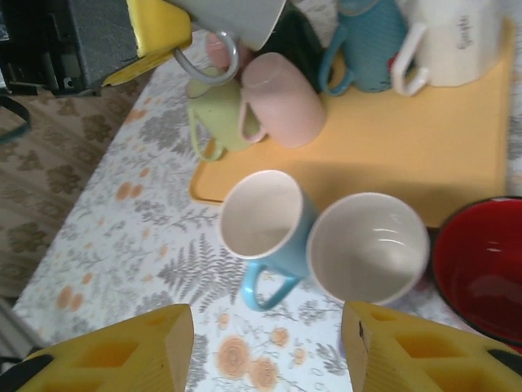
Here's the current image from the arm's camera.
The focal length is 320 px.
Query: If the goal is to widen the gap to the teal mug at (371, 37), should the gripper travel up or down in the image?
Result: down
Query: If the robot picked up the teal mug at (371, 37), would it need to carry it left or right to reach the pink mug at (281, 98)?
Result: left
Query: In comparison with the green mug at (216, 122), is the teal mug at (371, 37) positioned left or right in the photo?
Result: right
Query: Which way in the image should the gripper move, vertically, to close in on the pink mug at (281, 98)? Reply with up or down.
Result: up
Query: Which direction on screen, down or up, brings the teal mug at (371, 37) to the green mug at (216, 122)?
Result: down
